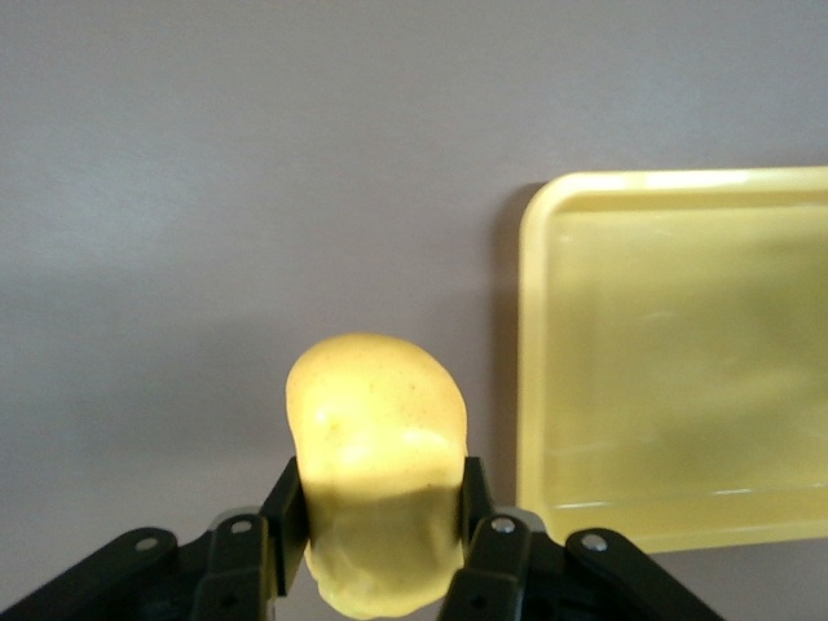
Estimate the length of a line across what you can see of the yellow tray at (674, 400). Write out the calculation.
Actual size ≈ 25.9 cm
Opposite edges: (672, 172), (672, 549)
Size in the image = 549 - 172 = 377 px
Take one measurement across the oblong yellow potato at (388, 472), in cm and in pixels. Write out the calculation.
Actual size ≈ 4.6 cm
Opposite edges: (303, 484), (463, 462)
Size in the image = sqrt((463 - 303)^2 + (484 - 462)^2) = 162 px
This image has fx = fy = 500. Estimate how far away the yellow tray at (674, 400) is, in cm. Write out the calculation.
Depth = focal length * actual size / size in the image = 500 * 25.9 / 377 = 34.4 cm
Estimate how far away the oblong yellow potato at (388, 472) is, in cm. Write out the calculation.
Depth = focal length * actual size / size in the image = 500 * 4.6 / 162 = 14.2 cm
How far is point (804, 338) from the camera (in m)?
0.35
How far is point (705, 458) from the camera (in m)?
0.36
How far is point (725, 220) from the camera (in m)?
0.33
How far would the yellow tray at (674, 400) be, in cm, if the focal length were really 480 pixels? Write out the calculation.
Depth = focal length * actual size / size in the image = 480 * 25.9 / 377 = 33.0 cm
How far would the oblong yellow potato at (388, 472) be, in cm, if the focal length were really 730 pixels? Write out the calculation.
Depth = focal length * actual size / size in the image = 730 * 4.6 / 162 = 20.7 cm
